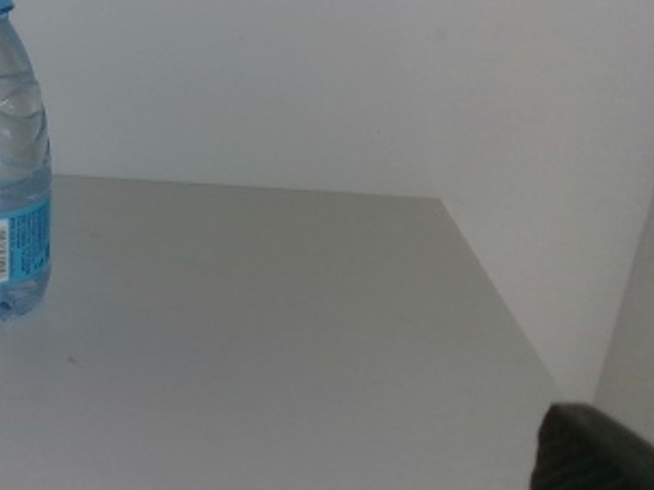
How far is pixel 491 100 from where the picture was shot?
670 mm

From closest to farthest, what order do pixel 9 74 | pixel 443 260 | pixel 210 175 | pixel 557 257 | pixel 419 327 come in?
1. pixel 9 74
2. pixel 419 327
3. pixel 443 260
4. pixel 210 175
5. pixel 557 257

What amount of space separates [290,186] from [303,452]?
291 millimetres

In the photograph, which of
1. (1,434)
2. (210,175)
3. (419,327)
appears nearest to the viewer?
(1,434)

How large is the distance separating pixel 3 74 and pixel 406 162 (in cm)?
32.3

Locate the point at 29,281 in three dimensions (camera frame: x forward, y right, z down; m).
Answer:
(0.479, -0.149, 0.019)

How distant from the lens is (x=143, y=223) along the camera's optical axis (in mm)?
603

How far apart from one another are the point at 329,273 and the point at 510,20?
20.7 cm

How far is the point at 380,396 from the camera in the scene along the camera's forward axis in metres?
0.472

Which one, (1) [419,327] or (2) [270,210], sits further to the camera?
(2) [270,210]

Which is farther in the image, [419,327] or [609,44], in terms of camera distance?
[609,44]

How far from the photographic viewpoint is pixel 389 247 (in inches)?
24.77

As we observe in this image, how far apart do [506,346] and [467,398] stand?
0.062m

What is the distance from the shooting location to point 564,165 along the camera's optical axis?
0.700 m

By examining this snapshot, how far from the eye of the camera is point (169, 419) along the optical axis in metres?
0.427

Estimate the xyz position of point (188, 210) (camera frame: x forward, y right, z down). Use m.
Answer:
(0.634, -0.090, -0.022)

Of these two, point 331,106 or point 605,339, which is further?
point 605,339

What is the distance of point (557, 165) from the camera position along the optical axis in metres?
0.699

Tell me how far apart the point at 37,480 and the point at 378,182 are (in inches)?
14.67

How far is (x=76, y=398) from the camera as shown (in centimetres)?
43.0

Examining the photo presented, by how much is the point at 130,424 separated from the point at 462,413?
15.5 cm

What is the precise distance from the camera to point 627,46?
0.662 meters

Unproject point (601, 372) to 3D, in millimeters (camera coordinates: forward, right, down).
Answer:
(779, 204, 95)
